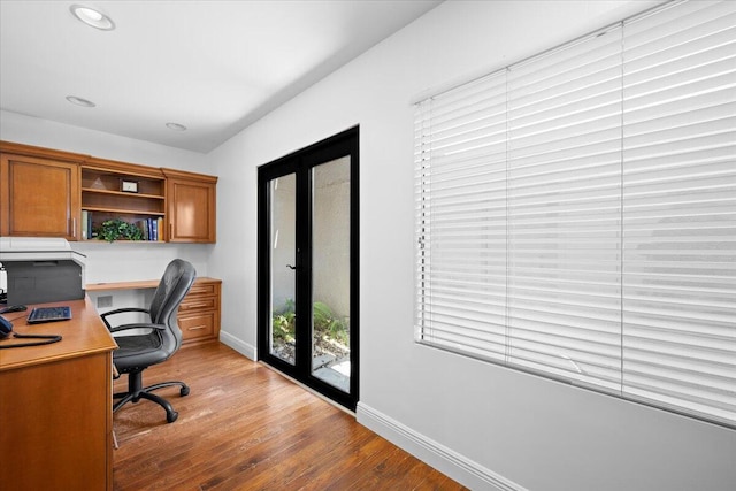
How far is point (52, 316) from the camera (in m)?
1.855
